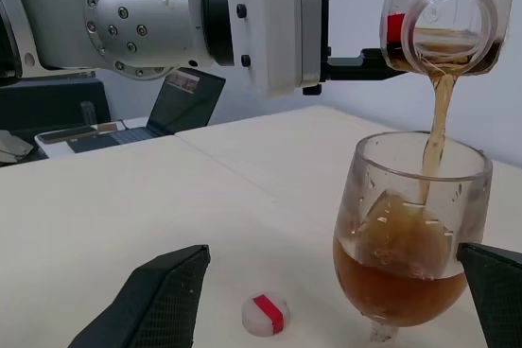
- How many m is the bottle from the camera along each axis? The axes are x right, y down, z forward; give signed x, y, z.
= (0.054, -0.079, 0.167)
